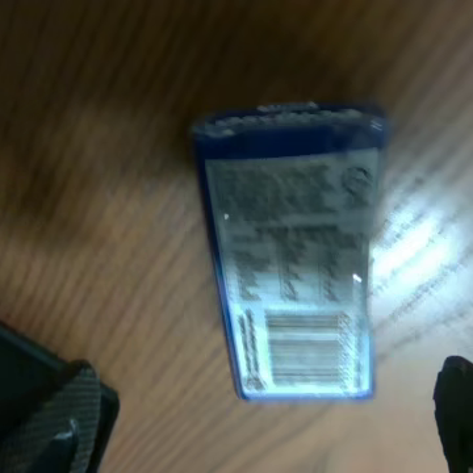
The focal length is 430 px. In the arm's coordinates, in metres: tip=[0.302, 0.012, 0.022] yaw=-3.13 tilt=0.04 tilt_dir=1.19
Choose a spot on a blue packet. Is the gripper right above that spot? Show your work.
Blue packet: pixel (289, 155)
Where the gripper would land: (264, 352)
Gap right in the picture: about 0.005 m
Gap up in the picture: about 0.050 m
Picture right, in the arm's axes = (cos(yaw), sin(yaw)) = (cos(-3.13), sin(-3.13)) = (-1.000, -0.012)
Picture up, in the arm's axes = (-sin(yaw), cos(yaw)) = (0.012, -1.000)
Move = gap right * picture right + gap up * picture up = 0.005 * (-1.000, -0.012) + 0.050 * (0.012, -1.000) = (-0.004, -0.050) m
New position = tip + move = (0.302, 0.012) + (-0.004, -0.050) = (0.298, -0.038) m
Distance to move = sqrt((-0.004)^2 + (-0.050)^2) = 0.050 m
Lined up (within 0.02 m)? 0.050 >= 0.02, so no
